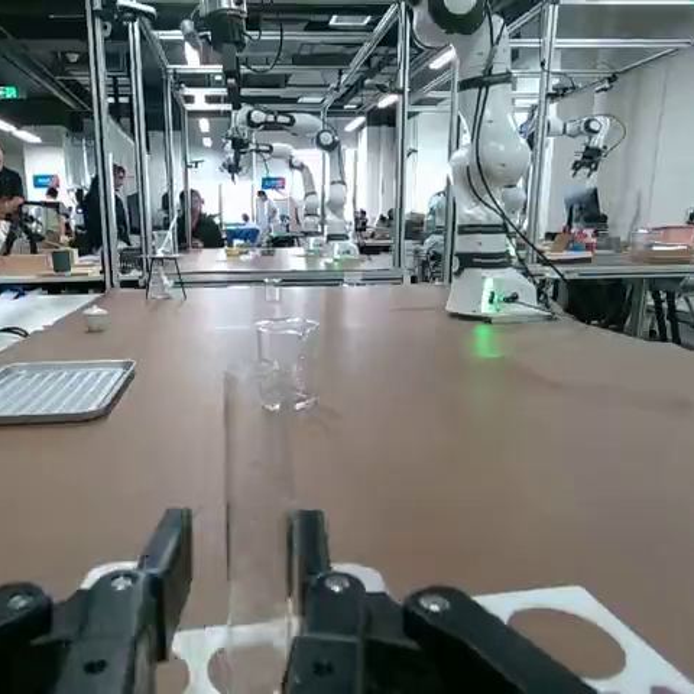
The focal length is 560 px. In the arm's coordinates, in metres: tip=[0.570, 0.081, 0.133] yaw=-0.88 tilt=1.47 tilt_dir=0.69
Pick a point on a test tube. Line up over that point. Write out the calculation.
Test tube: pixel (255, 508)
Going straight down, the gripper lands at: (246, 536)
Gap right in the image ≈ 0.004 m
Gap up in the image ≈ -0.022 m (measured parallel to the ground, though from here the point appears above the landing spot)
Image right, in the arm's axes = (cos(yaw), sin(yaw)) = (cos(-0.88), sin(-0.88)) = (0.637, -0.771)
Image up, in the arm's axes = (-sin(yaw), cos(yaw)) = (0.771, 0.637)
Move = gap right * image right + gap up * image up = 0.004 * (0.637, -0.771) + (-0.022) * (0.771, 0.637) = (-0.014, -0.017) m
New position = tip + move = (0.570, 0.081) + (-0.014, -0.017) = (0.556, 0.064) m
Distance to move = sqrt((-0.014)^2 + (-0.017)^2) = 0.022 m
Already lined up (within 0.02 m)? 0.022 >= 0.02, so no
